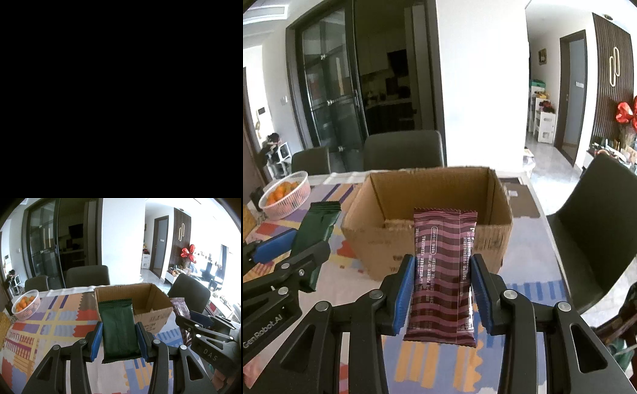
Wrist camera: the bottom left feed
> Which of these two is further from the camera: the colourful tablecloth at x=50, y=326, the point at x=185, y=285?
the point at x=185, y=285
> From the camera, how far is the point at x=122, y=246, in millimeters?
about 1150 mm
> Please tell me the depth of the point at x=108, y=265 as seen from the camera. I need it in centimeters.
about 130.3 cm
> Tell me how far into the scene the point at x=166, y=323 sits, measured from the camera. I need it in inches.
about 15.2 in
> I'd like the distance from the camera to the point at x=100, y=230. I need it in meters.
about 0.966 m
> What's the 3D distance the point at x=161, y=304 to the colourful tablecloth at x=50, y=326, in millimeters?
about 499 mm
